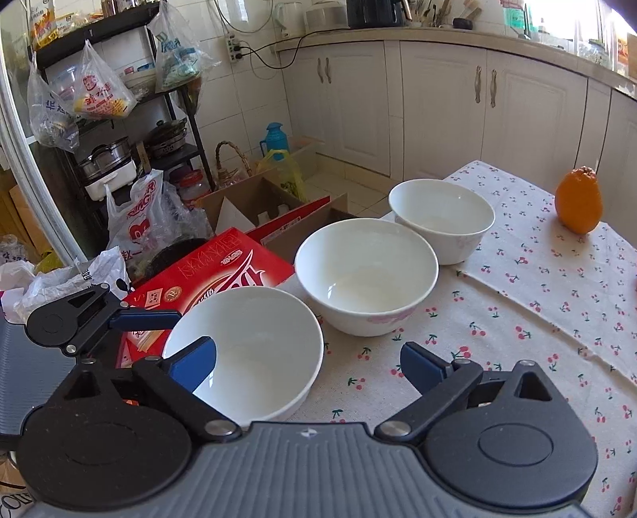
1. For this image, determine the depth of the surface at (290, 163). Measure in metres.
I'd say 1.237 metres.
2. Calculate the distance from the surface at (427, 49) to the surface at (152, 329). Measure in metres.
I get 1.226 metres.
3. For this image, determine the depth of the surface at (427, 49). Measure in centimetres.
I'd say 81.7 centimetres.
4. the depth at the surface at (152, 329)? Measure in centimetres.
About 20.2 centimetres from the camera.
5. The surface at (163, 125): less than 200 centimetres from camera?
yes
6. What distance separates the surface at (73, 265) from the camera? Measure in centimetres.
It's about 63.2 centimetres away.
